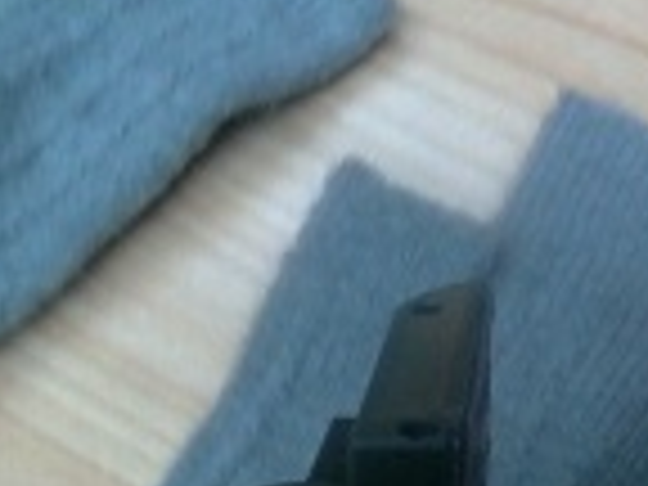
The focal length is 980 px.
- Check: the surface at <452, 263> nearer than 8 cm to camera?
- no
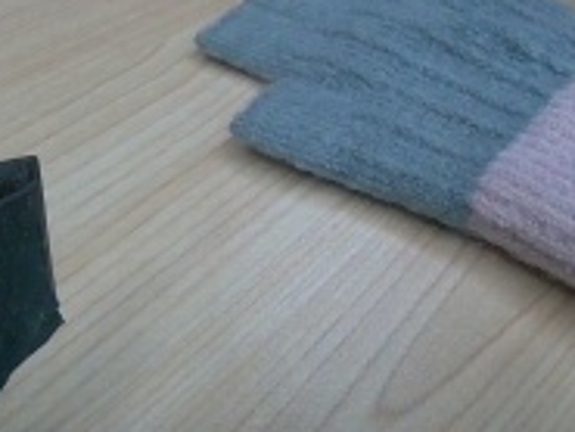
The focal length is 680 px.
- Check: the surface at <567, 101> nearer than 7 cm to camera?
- no
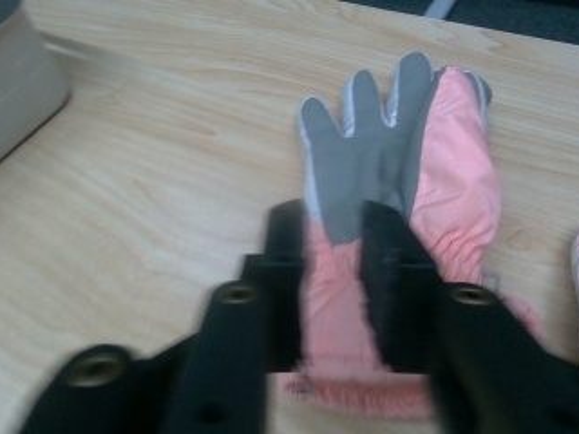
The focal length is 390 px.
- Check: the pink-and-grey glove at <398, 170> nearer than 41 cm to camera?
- yes
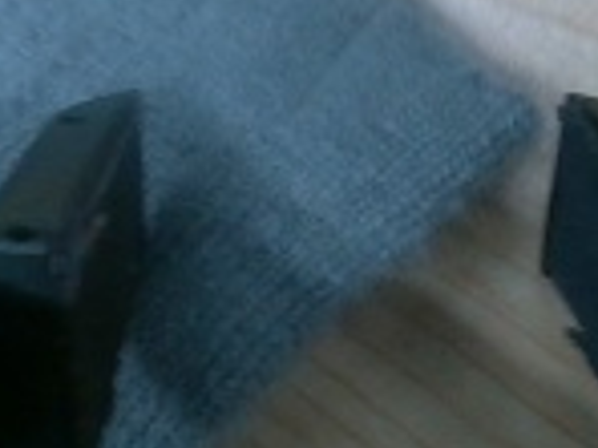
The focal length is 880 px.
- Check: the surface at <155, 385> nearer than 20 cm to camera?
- yes
